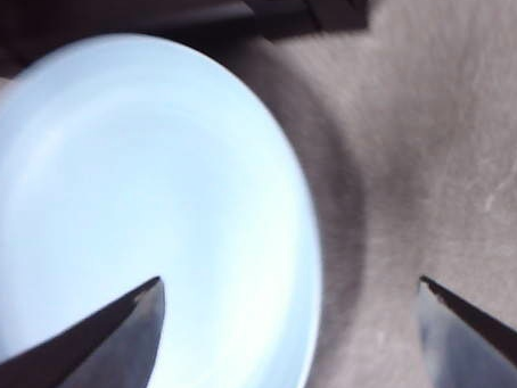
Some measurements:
* **the plate at (126,164) left/right of gripper:** left
* **the plate at (126,164) distance along gripper axis (millimeters):** 123
